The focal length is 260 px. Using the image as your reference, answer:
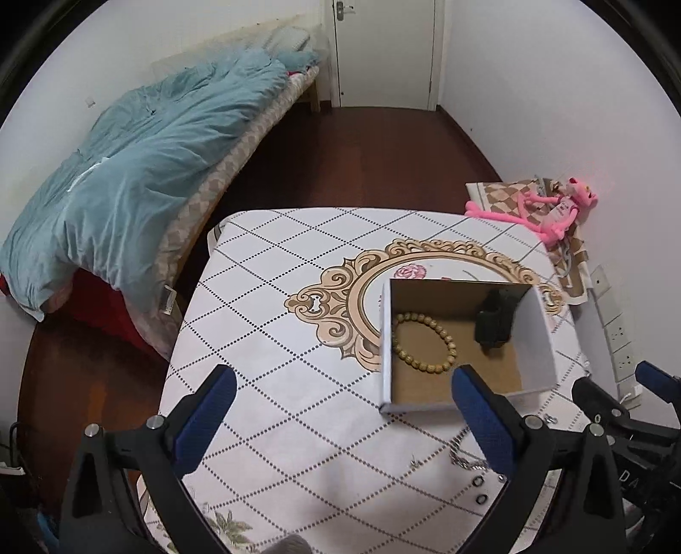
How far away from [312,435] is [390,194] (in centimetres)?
112.3

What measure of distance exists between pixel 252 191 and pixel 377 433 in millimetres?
1273

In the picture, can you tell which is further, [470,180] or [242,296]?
[470,180]

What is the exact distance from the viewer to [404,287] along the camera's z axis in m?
0.262

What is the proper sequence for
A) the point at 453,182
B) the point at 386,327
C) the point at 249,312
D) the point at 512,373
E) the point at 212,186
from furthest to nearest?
the point at 453,182, the point at 212,186, the point at 249,312, the point at 512,373, the point at 386,327

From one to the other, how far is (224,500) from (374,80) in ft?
8.318

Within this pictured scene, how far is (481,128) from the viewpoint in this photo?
125.6cm

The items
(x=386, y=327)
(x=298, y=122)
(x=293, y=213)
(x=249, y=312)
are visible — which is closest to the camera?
(x=386, y=327)

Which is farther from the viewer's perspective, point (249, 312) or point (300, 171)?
point (300, 171)

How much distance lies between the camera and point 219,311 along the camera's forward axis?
0.322 meters

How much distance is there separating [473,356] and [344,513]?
22.3 centimetres

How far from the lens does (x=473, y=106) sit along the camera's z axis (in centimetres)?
127.0

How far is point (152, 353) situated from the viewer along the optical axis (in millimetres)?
473

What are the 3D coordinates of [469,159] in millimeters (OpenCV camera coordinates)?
(814, -756, 1401)

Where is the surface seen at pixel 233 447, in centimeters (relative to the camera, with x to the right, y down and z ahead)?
(-11.6, 18.0, 22.0)

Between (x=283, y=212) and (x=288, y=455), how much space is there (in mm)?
363

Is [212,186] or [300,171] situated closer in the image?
[212,186]

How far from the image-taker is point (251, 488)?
0.634ft

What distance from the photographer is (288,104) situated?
3.316 feet

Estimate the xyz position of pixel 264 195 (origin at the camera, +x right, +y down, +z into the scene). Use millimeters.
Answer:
(-373, -403, 1215)

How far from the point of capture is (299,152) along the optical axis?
1.474m

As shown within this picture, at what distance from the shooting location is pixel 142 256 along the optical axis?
33.4cm

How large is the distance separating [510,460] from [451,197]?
4.258 feet
